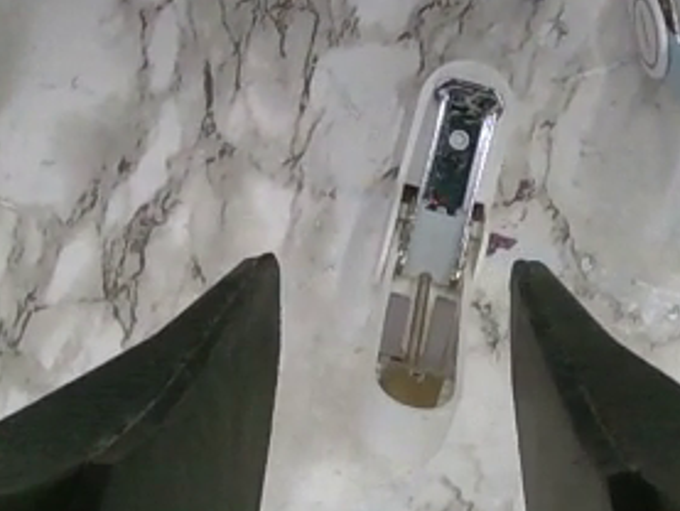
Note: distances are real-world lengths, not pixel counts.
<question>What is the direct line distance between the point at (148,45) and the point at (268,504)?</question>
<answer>~136 millimetres.</answer>
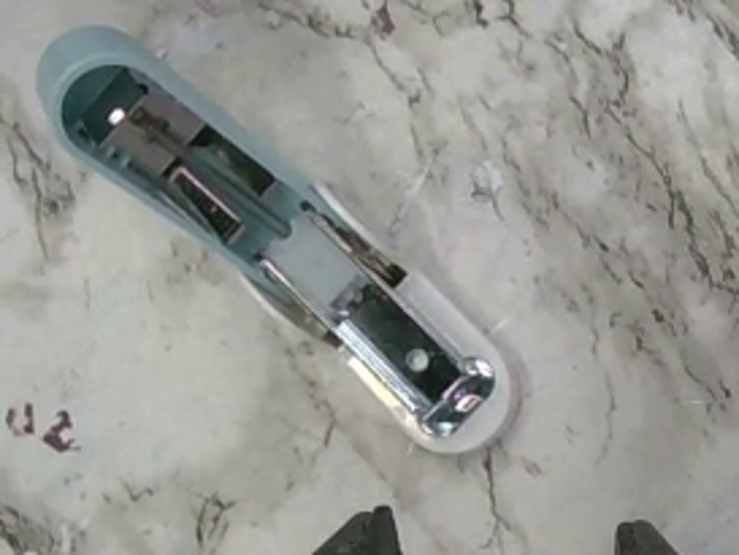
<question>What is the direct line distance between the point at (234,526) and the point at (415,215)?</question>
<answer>~84 millimetres.</answer>
